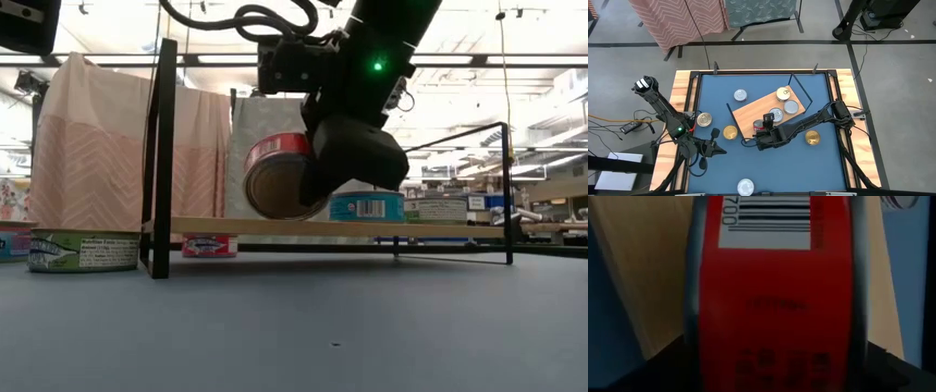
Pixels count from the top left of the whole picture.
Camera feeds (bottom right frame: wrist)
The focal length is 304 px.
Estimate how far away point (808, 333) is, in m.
0.063
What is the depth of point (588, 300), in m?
0.136
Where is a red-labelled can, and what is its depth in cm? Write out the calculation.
Pixel: (776, 283)
Endpoints: (685, 288), (865, 288)
Size in the image = 865 − 685 = 180 px
Physical size ≈ 3.8 cm
Distance = focal length × physical size / size in the image = 304 × 3.8 / 180 = 6.4 cm
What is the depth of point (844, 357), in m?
0.064
